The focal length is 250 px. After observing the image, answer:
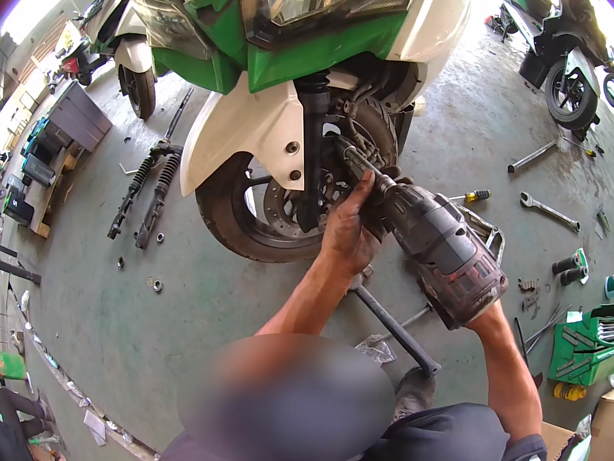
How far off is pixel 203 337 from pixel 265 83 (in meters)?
0.696

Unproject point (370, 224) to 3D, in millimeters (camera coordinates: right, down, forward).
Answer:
(85, -9, 323)

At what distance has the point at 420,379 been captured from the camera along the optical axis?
484 mm

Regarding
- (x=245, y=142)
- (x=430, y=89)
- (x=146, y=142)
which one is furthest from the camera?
(x=146, y=142)

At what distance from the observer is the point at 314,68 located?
17.5 cm

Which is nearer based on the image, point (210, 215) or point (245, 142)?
point (245, 142)

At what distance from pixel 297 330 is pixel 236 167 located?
0.273m

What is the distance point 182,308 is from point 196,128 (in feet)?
1.895

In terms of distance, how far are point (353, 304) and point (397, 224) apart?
16.96 inches

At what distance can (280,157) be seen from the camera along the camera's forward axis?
33.3 cm

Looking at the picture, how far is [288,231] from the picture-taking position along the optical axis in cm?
51.6

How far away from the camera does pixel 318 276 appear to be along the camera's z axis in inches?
11.80

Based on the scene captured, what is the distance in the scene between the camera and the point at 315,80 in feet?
0.932

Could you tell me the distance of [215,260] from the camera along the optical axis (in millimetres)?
722

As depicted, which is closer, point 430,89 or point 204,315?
point 204,315

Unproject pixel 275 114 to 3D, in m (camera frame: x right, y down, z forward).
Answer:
(-0.042, -0.149, 0.290)

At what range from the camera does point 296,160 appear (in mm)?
345

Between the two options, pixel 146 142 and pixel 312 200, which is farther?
pixel 146 142

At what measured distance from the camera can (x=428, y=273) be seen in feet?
0.651

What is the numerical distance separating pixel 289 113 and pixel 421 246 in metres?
0.227

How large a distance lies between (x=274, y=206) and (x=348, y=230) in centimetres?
21.2

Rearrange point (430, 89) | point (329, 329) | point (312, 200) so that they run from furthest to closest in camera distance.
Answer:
1. point (430, 89)
2. point (329, 329)
3. point (312, 200)

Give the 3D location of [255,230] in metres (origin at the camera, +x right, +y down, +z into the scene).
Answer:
(-0.111, 0.000, 0.522)
